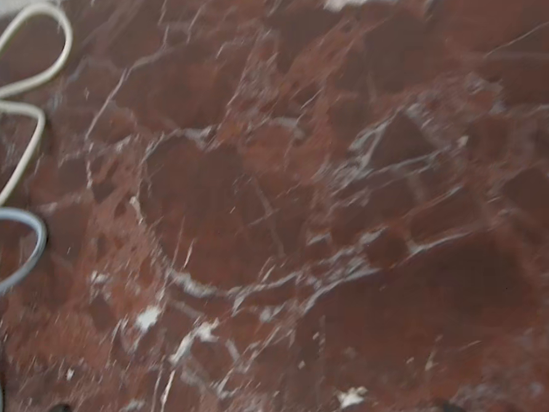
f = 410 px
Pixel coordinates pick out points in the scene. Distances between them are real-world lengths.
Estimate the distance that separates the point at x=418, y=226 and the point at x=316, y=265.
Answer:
Around 0.070m, point to point.
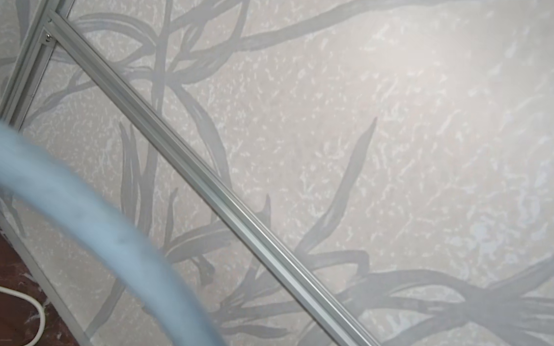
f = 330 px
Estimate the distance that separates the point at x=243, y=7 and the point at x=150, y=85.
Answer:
Around 0.192m, point to point.
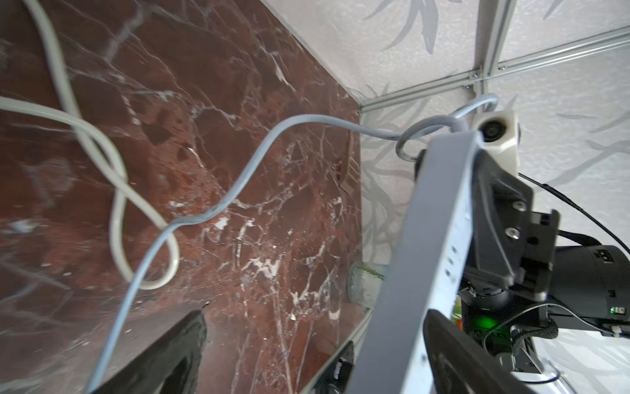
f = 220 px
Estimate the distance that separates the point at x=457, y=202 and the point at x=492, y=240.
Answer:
Around 0.043m, point to point.
